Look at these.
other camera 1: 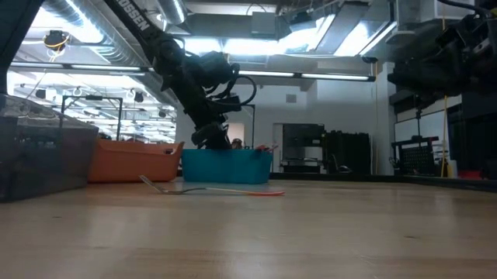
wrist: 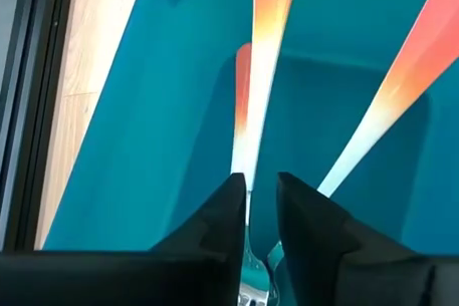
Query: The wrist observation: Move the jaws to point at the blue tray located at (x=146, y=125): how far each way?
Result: left: 1.8 in and up: 0.3 in
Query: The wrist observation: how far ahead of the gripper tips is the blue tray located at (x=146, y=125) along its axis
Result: 1.5 in
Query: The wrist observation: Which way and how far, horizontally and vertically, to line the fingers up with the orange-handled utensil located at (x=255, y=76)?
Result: left: 0.0 in and up: 1.3 in
